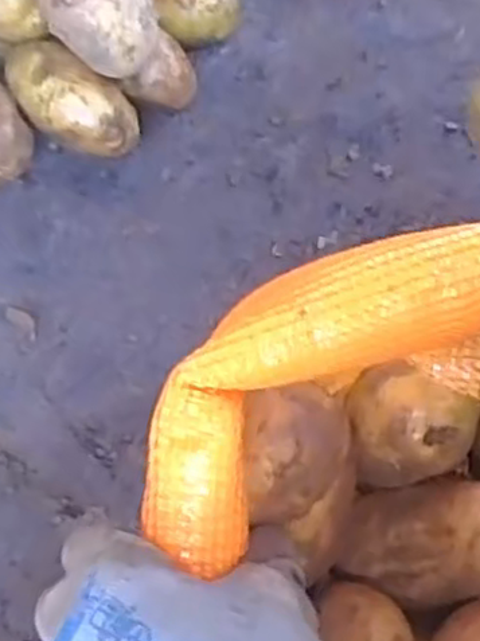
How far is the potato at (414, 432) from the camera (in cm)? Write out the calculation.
Edge pixels: (346, 407), (479, 407)
True span ≈ 6.0 cm
Span in the image = 479 - 346 = 133 px
Focal length ≈ 900 px
Depth = focal length × true span / span in the image = 900 × 6.0 / 133 = 40.6 cm
